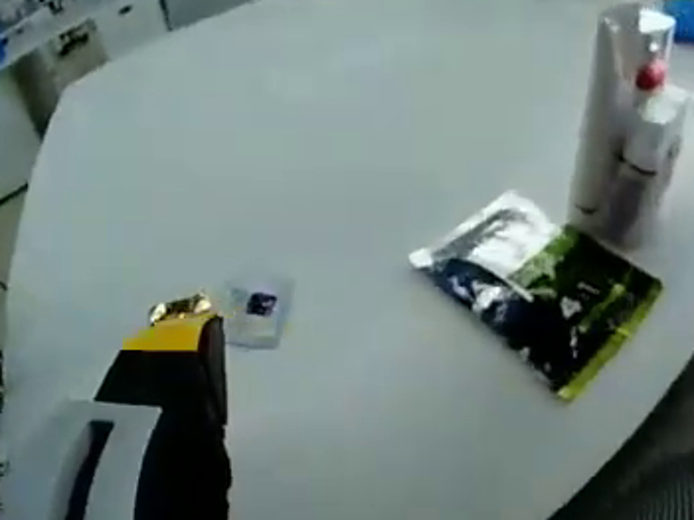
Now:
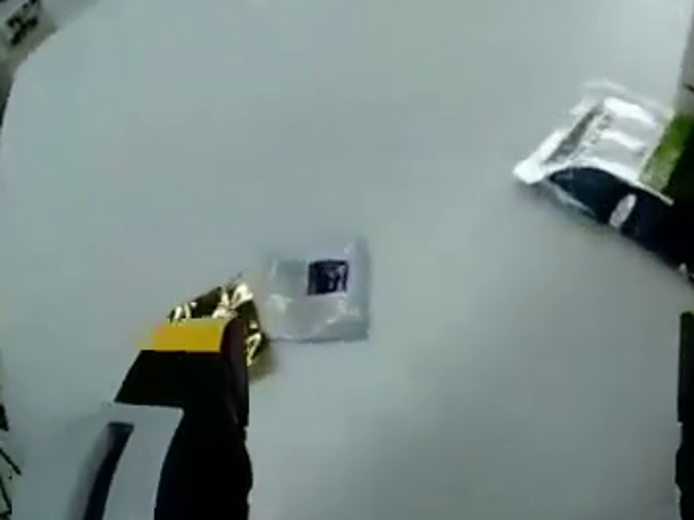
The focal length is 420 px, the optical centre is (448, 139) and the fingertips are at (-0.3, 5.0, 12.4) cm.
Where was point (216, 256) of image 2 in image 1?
[186, 269]
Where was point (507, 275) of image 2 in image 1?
[381, 332]
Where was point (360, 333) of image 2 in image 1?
[271, 346]
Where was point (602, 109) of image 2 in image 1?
[502, 215]
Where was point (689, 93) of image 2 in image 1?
[575, 210]
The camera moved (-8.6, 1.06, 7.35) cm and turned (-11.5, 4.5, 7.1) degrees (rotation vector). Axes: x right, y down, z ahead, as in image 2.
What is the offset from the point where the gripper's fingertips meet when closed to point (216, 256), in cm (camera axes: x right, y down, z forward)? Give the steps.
In image 1: (186, 269)
Lens distortion: too large to triangulate
Estimated depth ≈ 22.7 cm
Right of the camera ≈ -14.6 cm
Down from the camera ≈ 7.3 cm
From the fingertips = (right, down, depth) − fingertips = (-14.6, 7.3, 22.7) − (-0.3, 5.0, 12.4) = (-14.3, 2.3, 10.3) cm
Between the fingers? no
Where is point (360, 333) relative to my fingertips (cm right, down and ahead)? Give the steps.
In image 1: (271, 346)
Lens distortion: too large to triangulate
Estimated depth ≈ 19.3 cm
Right of the camera ≈ -4.5 cm
Down from the camera ≈ 9.8 cm
From the fingertips = (right, down, depth) − fingertips = (-4.5, 9.8, 19.3) − (-0.3, 5.0, 12.4) = (-4.2, 4.8, 6.9) cm
Between the fingers? no
